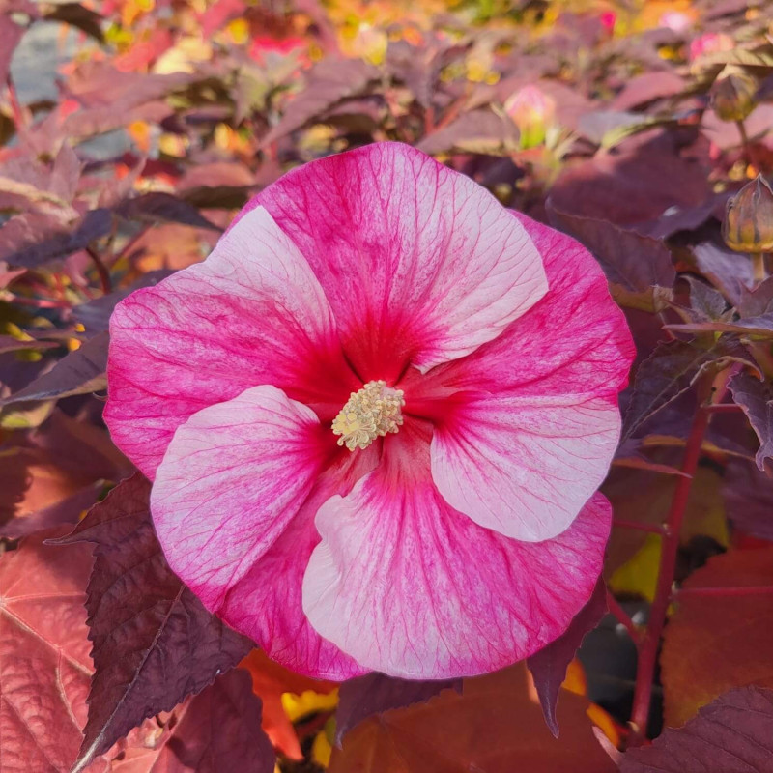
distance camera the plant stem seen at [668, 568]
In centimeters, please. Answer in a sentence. From the lens, the plant stem seen at [668, 568] is about 44.8 centimetres away.
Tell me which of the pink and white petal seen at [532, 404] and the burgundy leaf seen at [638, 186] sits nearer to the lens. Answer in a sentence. For the pink and white petal seen at [532, 404] versus the burgundy leaf seen at [638, 186], closer to the camera is the pink and white petal.
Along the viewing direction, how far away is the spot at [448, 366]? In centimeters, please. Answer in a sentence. The camera sees the spot at [448, 366] at a depth of 40.5 centimetres.
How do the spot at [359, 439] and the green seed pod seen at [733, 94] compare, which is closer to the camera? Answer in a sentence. Comparing the spot at [359, 439] with the green seed pod seen at [733, 94], the nearer to the camera is the spot at [359, 439].
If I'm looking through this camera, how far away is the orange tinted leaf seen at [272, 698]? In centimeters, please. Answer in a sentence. From the lens, the orange tinted leaf seen at [272, 698] is about 50.5 centimetres away.
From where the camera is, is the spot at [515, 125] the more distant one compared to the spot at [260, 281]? yes
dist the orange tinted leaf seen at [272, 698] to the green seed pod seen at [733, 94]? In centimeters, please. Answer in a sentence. As the crow flies, the orange tinted leaf seen at [272, 698] to the green seed pod seen at [733, 94] is 38.5 centimetres.
